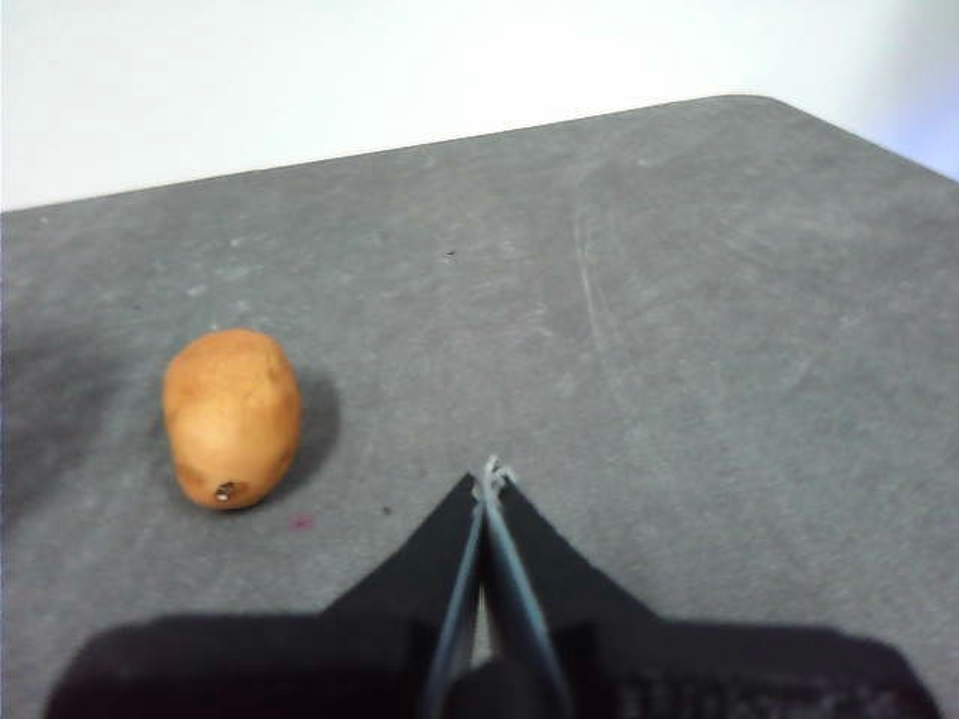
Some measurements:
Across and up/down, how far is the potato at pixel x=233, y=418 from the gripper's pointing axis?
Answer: It's 10.7 cm to the left and 5.3 cm down.
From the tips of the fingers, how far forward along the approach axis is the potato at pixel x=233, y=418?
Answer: I'd say 13.8 cm.
